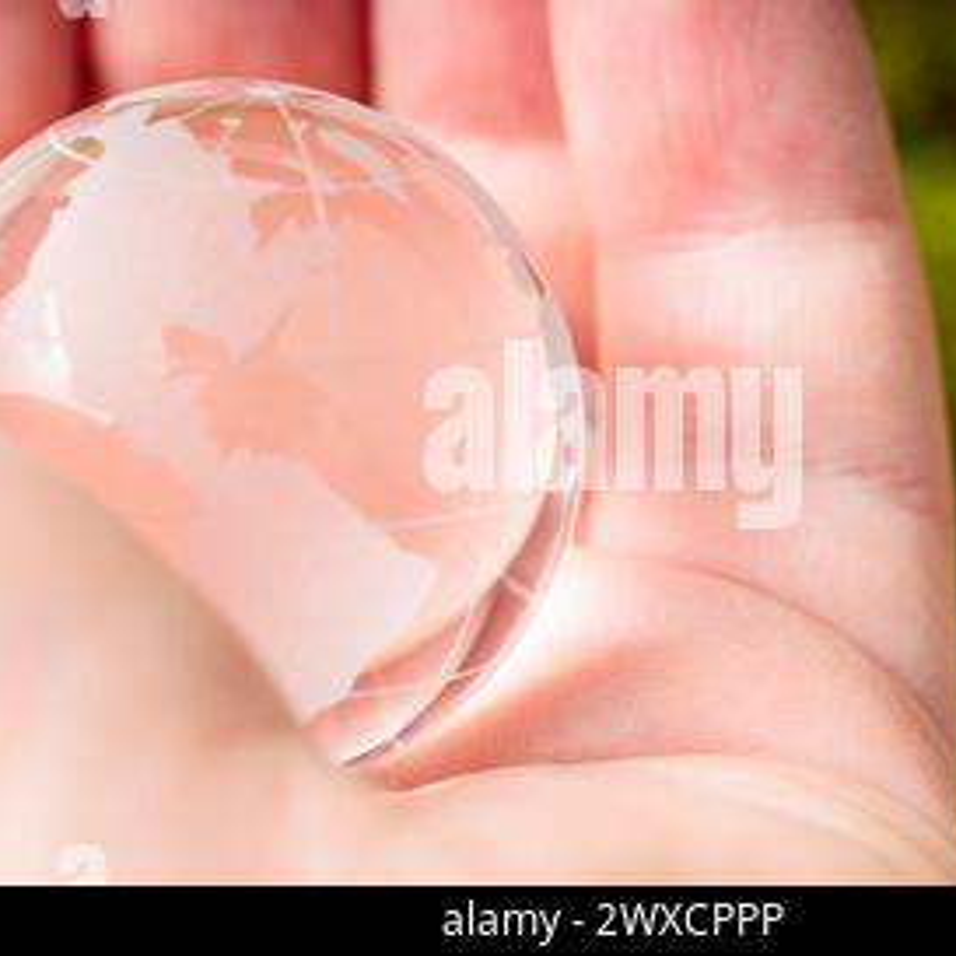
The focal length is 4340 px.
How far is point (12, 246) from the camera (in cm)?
31.3
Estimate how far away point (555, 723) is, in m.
0.31
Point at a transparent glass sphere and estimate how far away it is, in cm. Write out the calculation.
Position in the image: (274, 376)
Edges: (8, 159), (534, 600)
Apparent span = √((534 − 8)² + (600 − 159)²) = 686 px
Real span ≈ 4.9 cm
Distance = focal length × real span ÷ apparent span = 4340 × 4.9 ÷ 686 = 31.0 cm
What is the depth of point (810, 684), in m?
0.32
